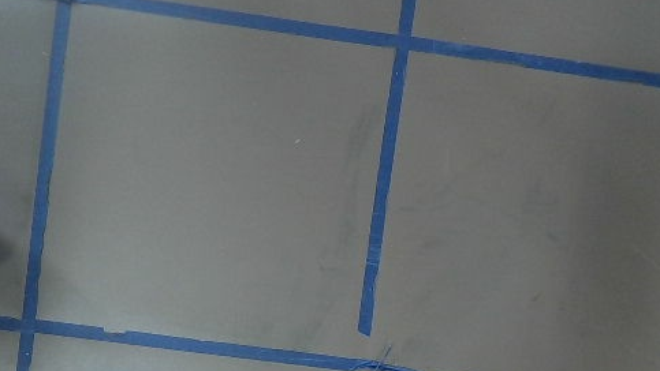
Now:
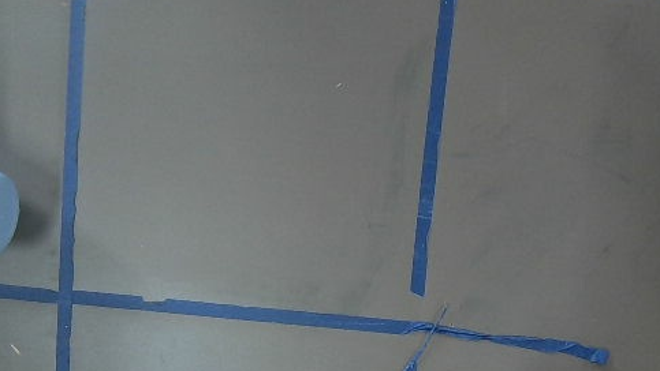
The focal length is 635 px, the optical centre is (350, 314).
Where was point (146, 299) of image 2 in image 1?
[107, 330]
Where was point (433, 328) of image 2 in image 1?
[378, 365]
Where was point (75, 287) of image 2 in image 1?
[39, 316]
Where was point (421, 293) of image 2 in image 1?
[367, 333]
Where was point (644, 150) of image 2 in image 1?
[569, 212]
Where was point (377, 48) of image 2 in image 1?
[334, 110]
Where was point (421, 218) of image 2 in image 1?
[369, 265]
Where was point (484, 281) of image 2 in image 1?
[425, 324]
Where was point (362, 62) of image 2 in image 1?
[320, 121]
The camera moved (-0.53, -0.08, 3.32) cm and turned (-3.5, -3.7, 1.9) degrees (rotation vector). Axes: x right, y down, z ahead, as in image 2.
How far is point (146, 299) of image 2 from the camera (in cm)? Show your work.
In image 1: (107, 330)
Lens distortion: small
With the camera's turn undone = (107, 330) rotated by (3.5, 3.7, -1.9) degrees = (153, 298)
Parallax in x = 153 − 146 = 7 px, too small to triangulate
Depth by eye ≈ 43.8 cm
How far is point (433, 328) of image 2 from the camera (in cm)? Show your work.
In image 1: (378, 365)
Lens distortion: small
With the camera's turn undone = (378, 365) rotated by (3.5, 3.7, -1.9) degrees = (420, 325)
Parallax in x = 420 − 433 = -13 px
Pixels from centre = 420 − 350 = 70 px
Depth = (focal length × move right − pixels from centre × move ahead) ÷ parallax = (635 × (-0.53) − 70 × 3.32) ÷ (-13) = (-336.55 − 232.4) ÷ (-13) = -568.95 ÷ (-13) = 43.8 cm
